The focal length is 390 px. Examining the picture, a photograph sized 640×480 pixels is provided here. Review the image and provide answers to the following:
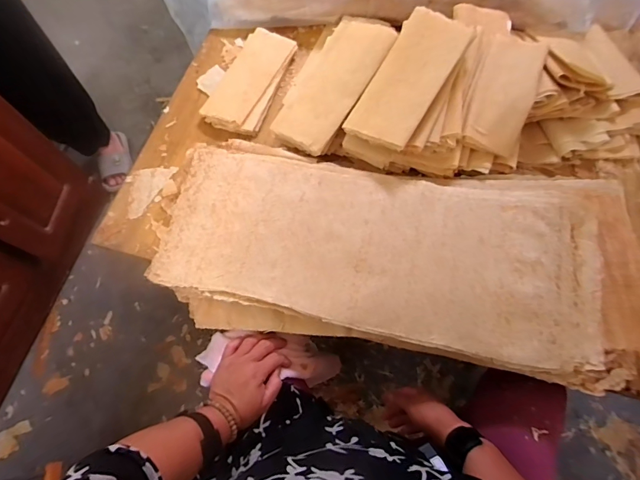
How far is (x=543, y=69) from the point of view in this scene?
0.73m

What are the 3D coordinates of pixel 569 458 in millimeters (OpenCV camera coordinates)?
(602, 528, 951)

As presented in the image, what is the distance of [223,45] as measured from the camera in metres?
0.94

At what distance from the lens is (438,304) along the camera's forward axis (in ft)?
1.98

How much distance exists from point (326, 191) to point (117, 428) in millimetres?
901

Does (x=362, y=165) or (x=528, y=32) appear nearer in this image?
(x=362, y=165)

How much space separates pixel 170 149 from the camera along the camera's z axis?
820mm

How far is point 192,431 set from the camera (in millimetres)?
483

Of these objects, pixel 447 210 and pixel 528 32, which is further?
pixel 528 32

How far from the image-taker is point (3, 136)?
3.071 feet

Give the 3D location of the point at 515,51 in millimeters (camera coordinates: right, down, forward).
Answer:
(372, -358, 746)

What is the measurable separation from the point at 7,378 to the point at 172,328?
19.14 inches

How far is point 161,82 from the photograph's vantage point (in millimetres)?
1610

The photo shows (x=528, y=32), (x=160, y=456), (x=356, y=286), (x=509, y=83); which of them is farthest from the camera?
(x=528, y=32)

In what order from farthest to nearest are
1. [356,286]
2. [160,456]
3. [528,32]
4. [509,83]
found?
[528,32], [509,83], [356,286], [160,456]

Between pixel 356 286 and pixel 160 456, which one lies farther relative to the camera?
pixel 356 286

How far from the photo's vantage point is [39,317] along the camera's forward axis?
1.16 m

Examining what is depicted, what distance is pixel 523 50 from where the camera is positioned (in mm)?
746

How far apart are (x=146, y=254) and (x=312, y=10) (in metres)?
0.68

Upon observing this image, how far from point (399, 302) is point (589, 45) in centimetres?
70.7

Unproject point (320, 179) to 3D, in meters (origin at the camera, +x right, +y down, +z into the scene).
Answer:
(0.001, -0.110, 0.702)

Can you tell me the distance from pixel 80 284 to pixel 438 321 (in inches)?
45.02

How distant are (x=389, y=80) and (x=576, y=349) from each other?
528 millimetres
